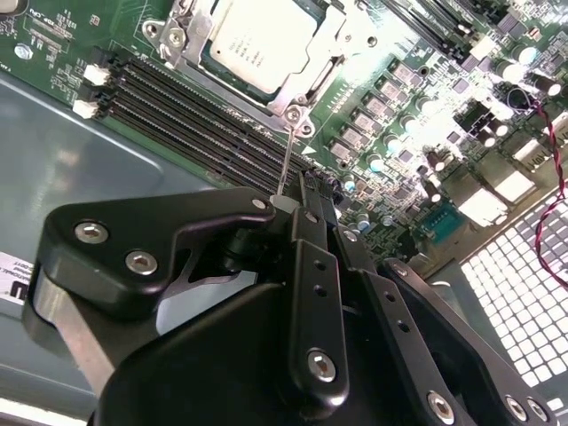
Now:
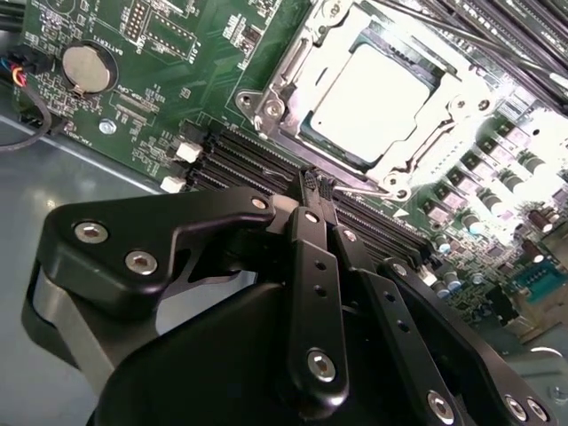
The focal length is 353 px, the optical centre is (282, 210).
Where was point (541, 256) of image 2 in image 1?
[439, 196]
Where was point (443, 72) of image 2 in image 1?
[327, 4]
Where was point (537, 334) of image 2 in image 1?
[436, 270]
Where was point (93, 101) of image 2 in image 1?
[7, 24]
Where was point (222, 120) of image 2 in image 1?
[132, 49]
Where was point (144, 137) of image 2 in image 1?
[60, 64]
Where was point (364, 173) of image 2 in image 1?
[266, 106]
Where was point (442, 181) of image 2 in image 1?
[343, 118]
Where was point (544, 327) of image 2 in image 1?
[442, 264]
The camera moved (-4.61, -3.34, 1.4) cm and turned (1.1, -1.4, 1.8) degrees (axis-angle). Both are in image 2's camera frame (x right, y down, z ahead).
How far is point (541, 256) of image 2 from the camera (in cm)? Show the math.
Same point in image 1: (439, 196)
Lens distortion: small
With the camera's turn undone = (439, 196) rotated by (-1.1, 1.4, -1.8) degrees = (449, 198)
Parallax in x = 449 - 541 = -92 px
Pixels from centre = 449 - 282 = 167 px
Depth = (focal length * move right - pixels from centre * move ahead) / parallax = (353 * (-4.61) - 167 * 1.4) / (-92) = (-1627.33 - 233.8) / (-92) = -1861.13 / (-92) = 20.2 cm
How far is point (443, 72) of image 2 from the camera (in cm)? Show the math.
Same point in image 1: (327, 4)
Lens distortion: small
With the camera's turn undone = (327, 4) rotated by (-1.1, 1.4, -1.8) degrees = (329, 11)
Parallax in x = 329 - 443 = -114 px
Pixels from centre = 329 - 282 = 47 px
Depth = (focal length * move right - pixels from centre * move ahead) / parallax = (353 * (-4.61) - 47 * 1.4) / (-114) = (-1627.33 - 65.8) / (-114) = -1693.13 / (-114) = 14.9 cm
